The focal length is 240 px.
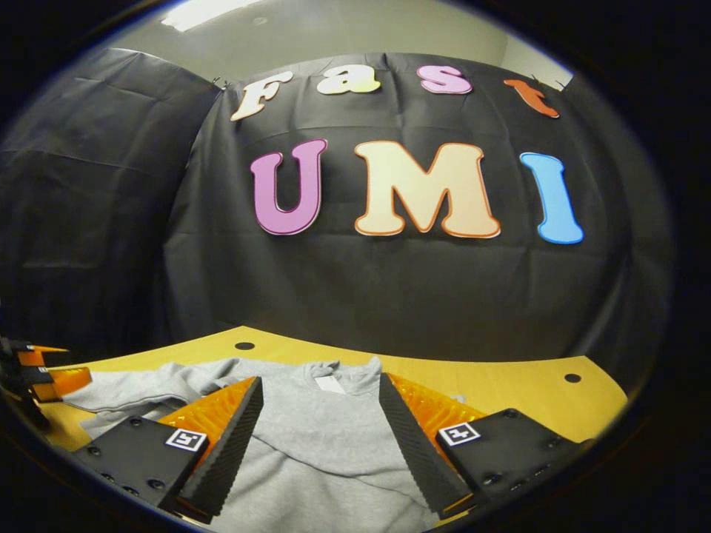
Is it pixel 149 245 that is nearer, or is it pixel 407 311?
pixel 407 311

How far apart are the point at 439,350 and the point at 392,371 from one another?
15.4cm

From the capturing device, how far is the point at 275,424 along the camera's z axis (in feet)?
0.837

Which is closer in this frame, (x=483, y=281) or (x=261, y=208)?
(x=483, y=281)

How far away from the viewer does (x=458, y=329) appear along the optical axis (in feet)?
1.825

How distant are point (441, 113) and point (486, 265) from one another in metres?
0.526

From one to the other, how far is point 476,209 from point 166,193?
43.61 inches

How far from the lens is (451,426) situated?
7.5 centimetres

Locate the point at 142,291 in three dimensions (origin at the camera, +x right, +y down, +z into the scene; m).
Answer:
(-0.851, 0.109, 0.669)

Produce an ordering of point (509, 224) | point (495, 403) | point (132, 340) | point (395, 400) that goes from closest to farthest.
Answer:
1. point (395, 400)
2. point (495, 403)
3. point (509, 224)
4. point (132, 340)

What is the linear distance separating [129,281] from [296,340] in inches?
28.63

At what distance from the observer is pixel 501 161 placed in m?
0.509

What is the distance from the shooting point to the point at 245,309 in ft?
2.475

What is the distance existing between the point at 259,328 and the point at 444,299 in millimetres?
596

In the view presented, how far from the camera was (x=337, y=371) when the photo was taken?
1.564 ft

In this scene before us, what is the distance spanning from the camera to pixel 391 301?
2.000 ft

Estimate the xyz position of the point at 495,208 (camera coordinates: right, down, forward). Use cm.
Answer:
(36.8, -16.9, 52.3)

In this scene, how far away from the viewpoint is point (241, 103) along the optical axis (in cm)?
73.8

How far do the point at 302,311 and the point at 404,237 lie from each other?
1.242 ft

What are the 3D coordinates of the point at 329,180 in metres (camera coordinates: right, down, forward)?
(-0.069, -0.282, 0.648)

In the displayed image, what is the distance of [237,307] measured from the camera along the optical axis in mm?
765

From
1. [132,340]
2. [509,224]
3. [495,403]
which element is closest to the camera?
[495,403]

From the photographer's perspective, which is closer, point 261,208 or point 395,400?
point 395,400
